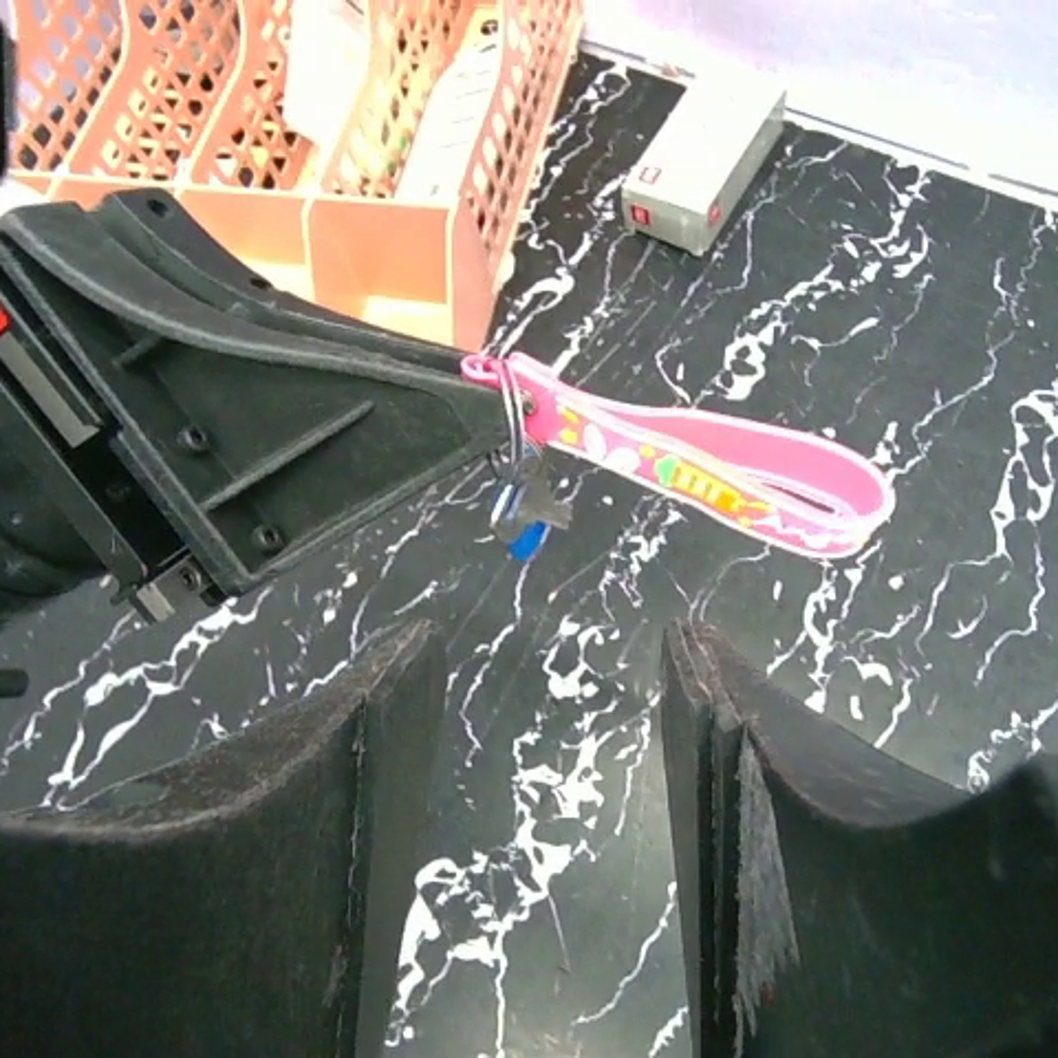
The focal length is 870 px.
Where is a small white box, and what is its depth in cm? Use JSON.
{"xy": [682, 192], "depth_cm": 50.3}
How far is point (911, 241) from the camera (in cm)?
51.3
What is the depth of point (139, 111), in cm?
55.4
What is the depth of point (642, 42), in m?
0.600
